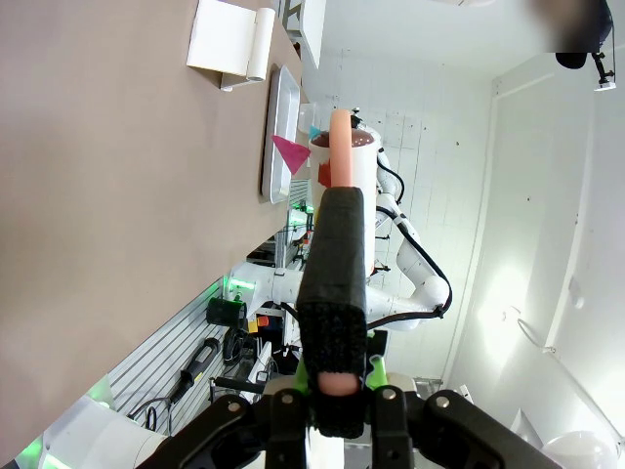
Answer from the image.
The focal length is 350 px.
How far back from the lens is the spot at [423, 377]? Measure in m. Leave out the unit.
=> 4.29
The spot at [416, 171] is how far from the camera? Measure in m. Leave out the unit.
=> 3.96
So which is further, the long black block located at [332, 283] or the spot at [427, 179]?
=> spot at [427, 179]
